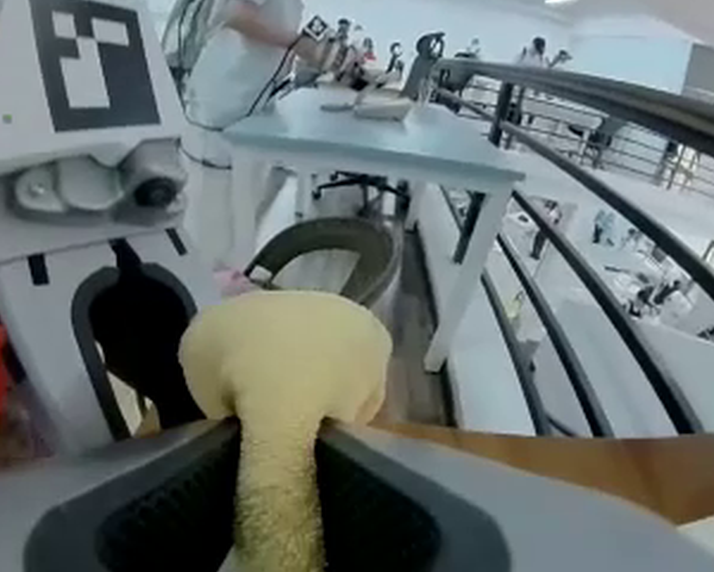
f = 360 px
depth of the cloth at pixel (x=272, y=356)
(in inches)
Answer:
Roughly 4.5 in from the viewpoint.
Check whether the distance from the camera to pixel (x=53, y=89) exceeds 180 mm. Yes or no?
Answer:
no
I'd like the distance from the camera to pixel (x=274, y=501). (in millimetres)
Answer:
About 99 mm from the camera.
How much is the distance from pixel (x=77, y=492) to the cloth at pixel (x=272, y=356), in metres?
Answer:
About 0.070 m.
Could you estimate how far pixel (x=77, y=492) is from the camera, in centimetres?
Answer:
Estimated at 5.3 cm.
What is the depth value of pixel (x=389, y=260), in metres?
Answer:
Depth: 0.597 m.
